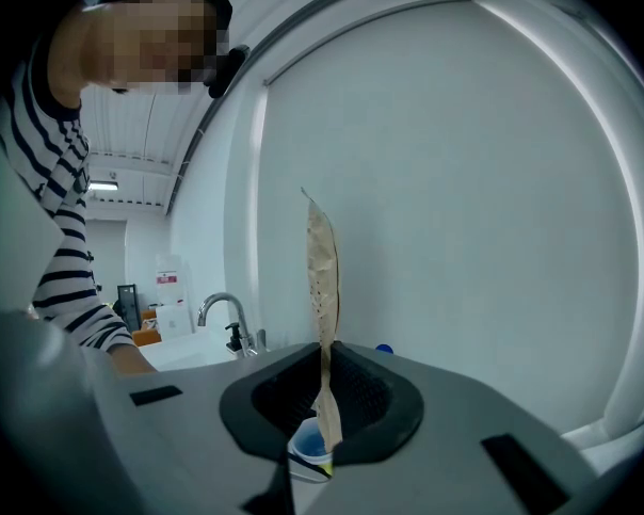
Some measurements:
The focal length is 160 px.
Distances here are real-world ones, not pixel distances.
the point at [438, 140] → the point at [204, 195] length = 1.271 m
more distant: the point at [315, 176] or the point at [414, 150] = the point at [315, 176]
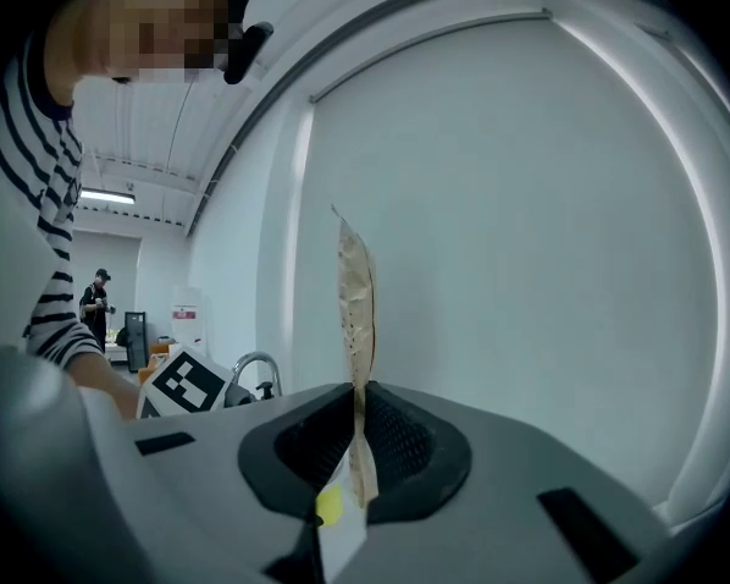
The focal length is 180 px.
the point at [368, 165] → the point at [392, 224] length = 0.281 m
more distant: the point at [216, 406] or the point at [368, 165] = the point at [368, 165]
